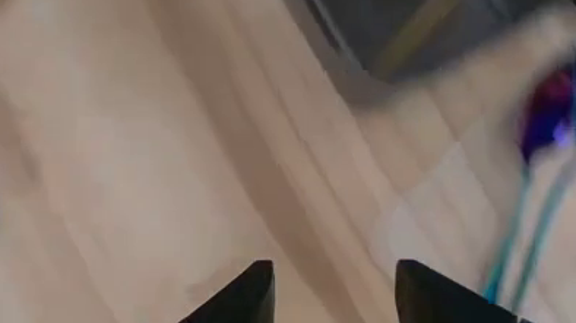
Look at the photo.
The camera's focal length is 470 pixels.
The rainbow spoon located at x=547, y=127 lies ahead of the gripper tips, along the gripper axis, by 208 millimetres.
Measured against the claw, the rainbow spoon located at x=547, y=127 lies right.
